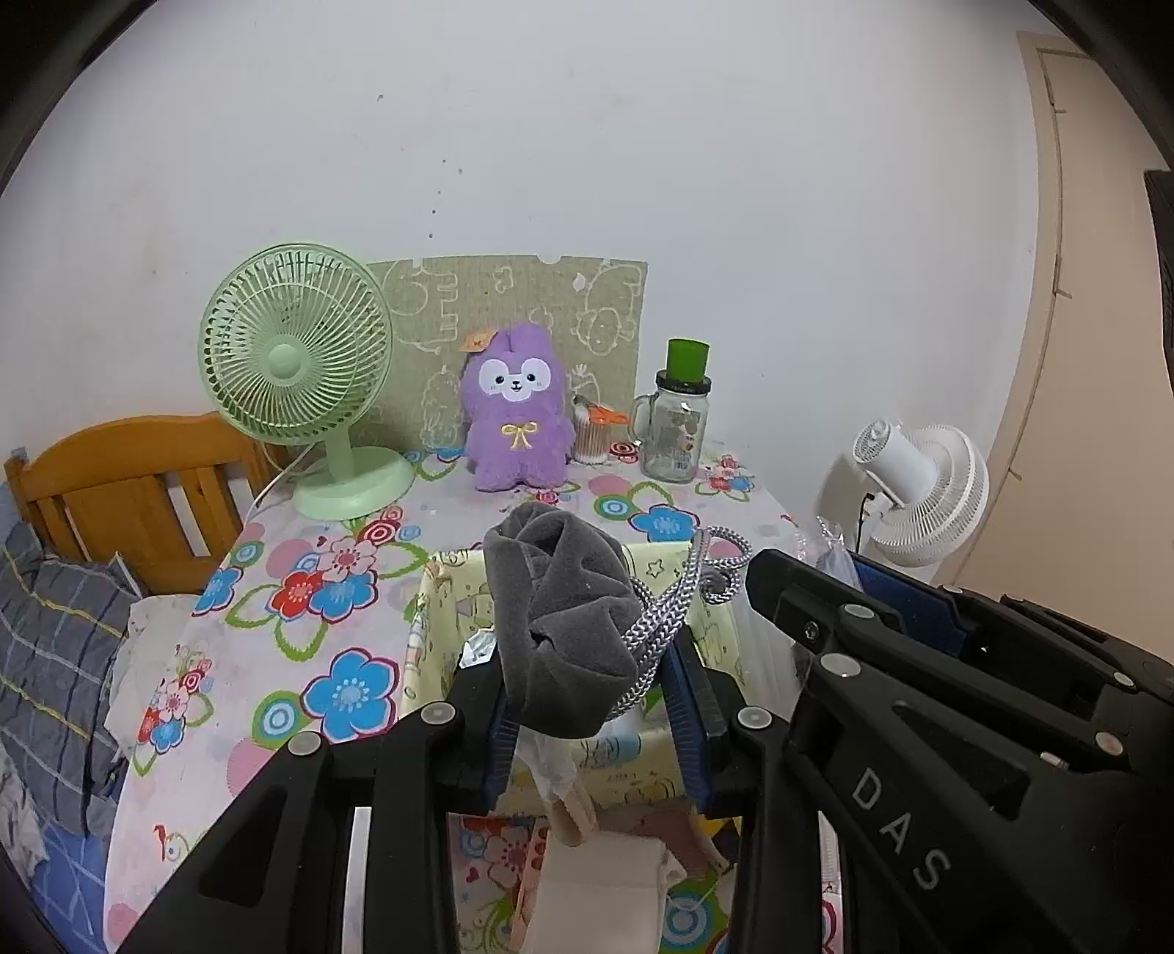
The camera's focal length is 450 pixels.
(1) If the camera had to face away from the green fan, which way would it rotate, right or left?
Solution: right
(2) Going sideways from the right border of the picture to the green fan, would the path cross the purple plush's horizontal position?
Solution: yes
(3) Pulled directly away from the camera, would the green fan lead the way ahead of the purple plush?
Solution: no
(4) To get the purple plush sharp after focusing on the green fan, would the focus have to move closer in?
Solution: no
